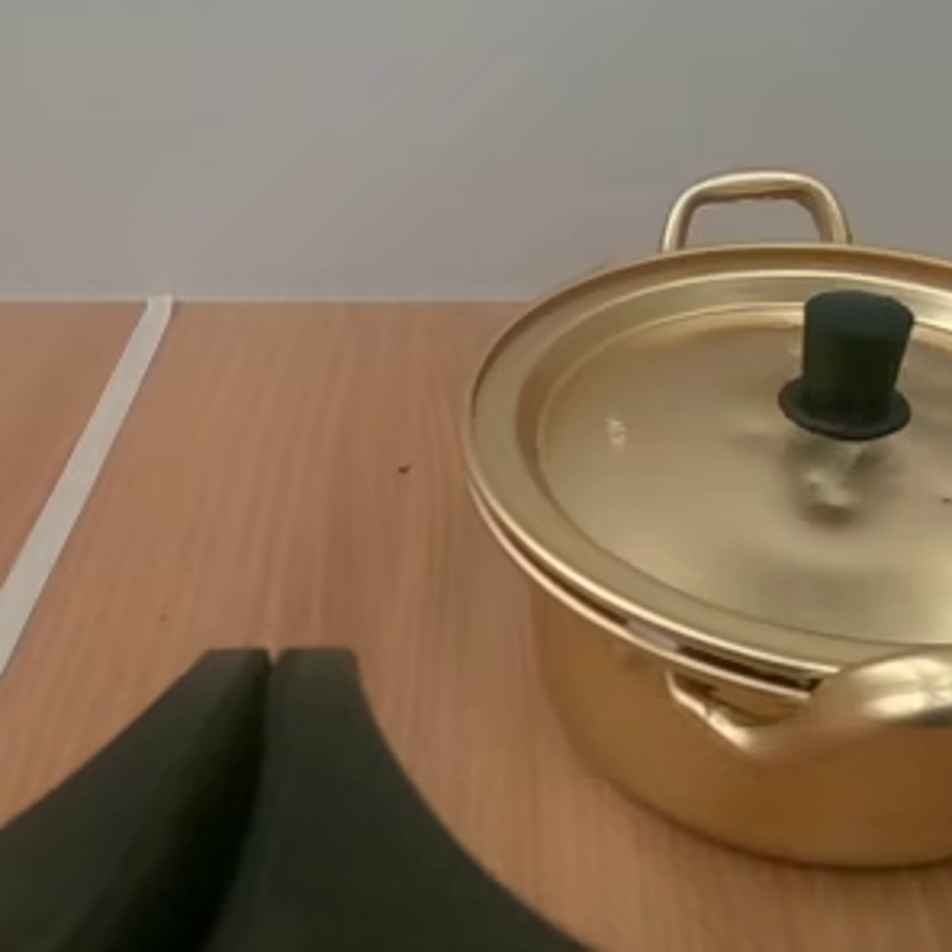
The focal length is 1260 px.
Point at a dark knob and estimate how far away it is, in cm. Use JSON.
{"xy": [844, 393], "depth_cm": 26.8}
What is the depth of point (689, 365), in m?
0.314
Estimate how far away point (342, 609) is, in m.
0.345
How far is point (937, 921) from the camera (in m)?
0.256
